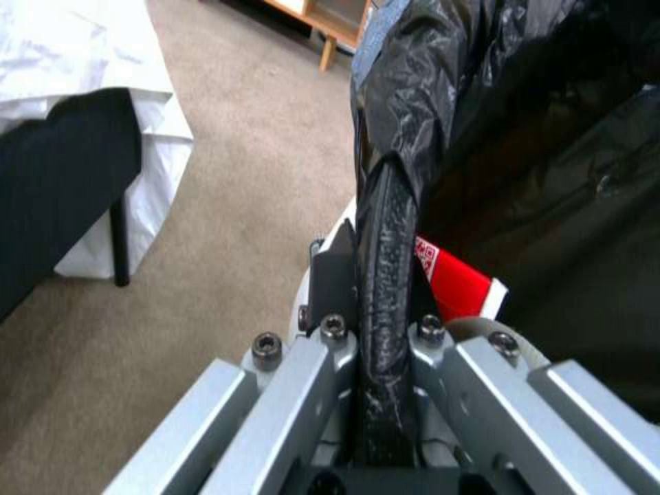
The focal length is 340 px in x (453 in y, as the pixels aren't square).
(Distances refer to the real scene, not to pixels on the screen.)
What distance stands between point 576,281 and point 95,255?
71.9cm

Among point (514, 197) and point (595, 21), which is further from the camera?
point (514, 197)

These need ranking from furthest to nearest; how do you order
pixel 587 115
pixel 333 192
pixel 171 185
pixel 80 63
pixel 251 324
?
pixel 333 192 → pixel 251 324 → pixel 171 185 → pixel 80 63 → pixel 587 115

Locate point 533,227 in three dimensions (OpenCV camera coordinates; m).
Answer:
(0.123, -0.008, 0.198)

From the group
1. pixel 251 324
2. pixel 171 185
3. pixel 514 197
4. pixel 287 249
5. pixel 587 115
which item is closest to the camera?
pixel 587 115

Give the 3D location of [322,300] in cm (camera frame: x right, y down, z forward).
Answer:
(-0.1, 1.3, 10.4)

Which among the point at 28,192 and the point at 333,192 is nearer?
the point at 28,192

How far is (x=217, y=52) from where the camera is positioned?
4.729 feet

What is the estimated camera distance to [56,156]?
389 millimetres

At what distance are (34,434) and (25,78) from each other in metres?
0.397

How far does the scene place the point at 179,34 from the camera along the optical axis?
1.421m

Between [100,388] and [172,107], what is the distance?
366 millimetres

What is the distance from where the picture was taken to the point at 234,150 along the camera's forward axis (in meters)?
1.062

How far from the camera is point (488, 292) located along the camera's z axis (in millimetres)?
153

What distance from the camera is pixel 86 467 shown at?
487 mm

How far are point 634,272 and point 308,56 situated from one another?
1.799m

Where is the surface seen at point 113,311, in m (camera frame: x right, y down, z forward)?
(-0.406, 0.095, 0.635)

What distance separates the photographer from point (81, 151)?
422mm

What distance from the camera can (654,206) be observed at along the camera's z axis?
0.568 feet

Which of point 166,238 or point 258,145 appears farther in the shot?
point 258,145

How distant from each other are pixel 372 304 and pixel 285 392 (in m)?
0.030

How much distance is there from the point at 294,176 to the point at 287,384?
1038mm

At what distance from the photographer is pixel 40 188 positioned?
15.21 inches
